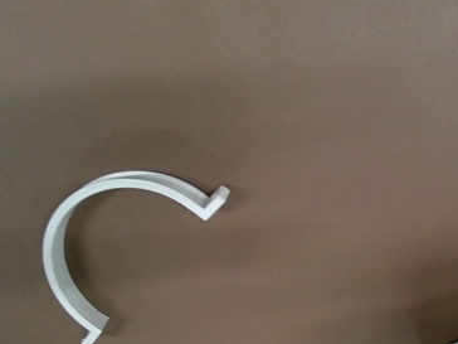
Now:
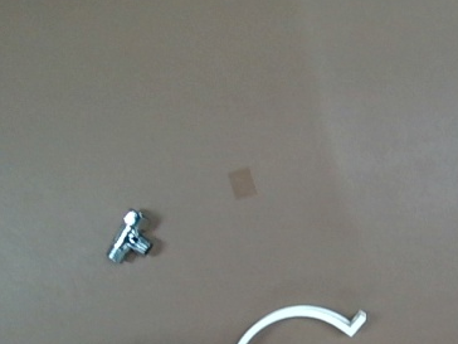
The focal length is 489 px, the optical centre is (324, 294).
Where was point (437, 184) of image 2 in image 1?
[344, 12]
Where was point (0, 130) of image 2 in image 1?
out of view
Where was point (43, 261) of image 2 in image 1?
out of view
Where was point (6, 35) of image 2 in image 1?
out of view
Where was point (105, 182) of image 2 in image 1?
out of view
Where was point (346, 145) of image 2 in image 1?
out of view
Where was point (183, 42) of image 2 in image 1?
out of view
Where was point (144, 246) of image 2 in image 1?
out of view
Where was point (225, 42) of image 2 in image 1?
out of view
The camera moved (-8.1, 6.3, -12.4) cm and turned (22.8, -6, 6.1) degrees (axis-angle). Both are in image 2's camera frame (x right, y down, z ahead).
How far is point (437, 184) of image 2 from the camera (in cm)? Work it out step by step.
Match in image 1: (344, 12)
Lens distortion: small
Corrected for the turn = (344, 12) rotated by (-22.8, 6, -6.1) degrees = (373, 228)
Disparity in x = 373 − 437 = -64 px
Pixels from centre = 373 − 324 = 49 px
Depth = (focal length × move right − pixels from centre × move ahead) ÷ disparity = (489 × (-8.1) − 49 × (-12.4)) ÷ (-64) = (-3960.9 − (-607.6)) ÷ (-64) = -3353.3 ÷ (-64) = 52.4 cm
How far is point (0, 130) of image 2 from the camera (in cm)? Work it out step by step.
Match in image 1: out of view, so can't triangulate
Estimated depth ≈ 51.4 cm
